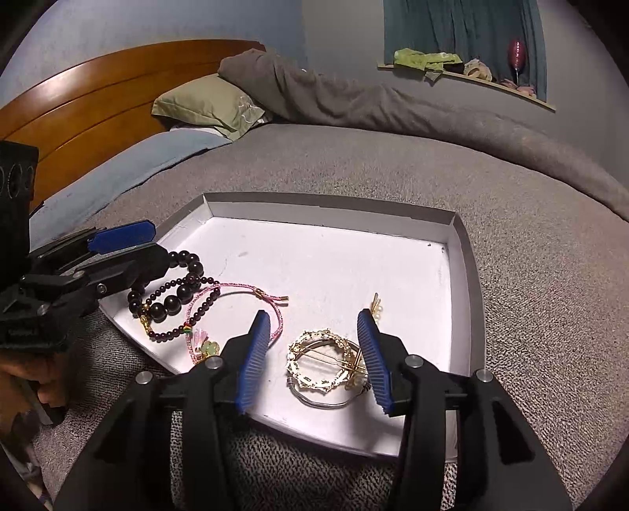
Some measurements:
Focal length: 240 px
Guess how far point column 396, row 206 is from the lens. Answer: 206 mm
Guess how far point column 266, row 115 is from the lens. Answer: 835 mm
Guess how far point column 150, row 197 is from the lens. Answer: 402 mm
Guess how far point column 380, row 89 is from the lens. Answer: 646 mm
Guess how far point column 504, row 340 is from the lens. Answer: 124 mm
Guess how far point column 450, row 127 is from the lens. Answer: 531 mm
